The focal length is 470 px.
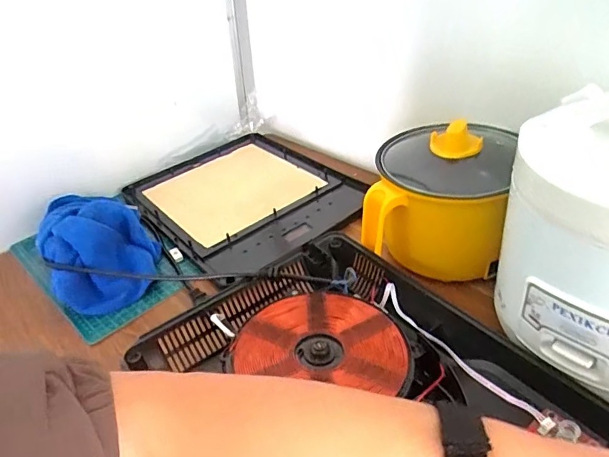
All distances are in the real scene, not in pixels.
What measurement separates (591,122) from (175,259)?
49.6 cm

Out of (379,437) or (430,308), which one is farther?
(430,308)

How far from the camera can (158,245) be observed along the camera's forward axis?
2.106ft

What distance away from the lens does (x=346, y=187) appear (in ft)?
2.353

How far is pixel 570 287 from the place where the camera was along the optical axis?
0.341 m

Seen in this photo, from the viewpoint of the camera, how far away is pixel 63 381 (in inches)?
8.02

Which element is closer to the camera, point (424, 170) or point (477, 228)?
point (477, 228)

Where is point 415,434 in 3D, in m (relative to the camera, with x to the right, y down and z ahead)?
(0.054, 0.100, 0.226)

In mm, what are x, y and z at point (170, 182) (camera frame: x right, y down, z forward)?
(-228, -79, 798)

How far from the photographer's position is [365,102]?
1.040 meters

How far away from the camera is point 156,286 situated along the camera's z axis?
569 millimetres

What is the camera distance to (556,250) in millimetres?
349

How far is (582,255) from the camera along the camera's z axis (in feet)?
1.056

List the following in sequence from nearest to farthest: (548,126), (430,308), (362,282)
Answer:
(548,126) → (430,308) → (362,282)

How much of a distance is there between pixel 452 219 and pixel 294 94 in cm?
57.8

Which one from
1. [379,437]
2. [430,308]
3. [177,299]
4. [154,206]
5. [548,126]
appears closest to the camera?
[379,437]

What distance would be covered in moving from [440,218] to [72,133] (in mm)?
465

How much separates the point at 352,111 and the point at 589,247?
767 millimetres

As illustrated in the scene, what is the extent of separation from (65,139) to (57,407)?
1.598ft

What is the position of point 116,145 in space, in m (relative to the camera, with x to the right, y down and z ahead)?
(-0.284, -0.126, 0.706)

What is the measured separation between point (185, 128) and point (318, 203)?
27.5 cm

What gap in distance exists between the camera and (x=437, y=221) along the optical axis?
19.16 inches

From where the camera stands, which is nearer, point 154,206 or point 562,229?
point 562,229
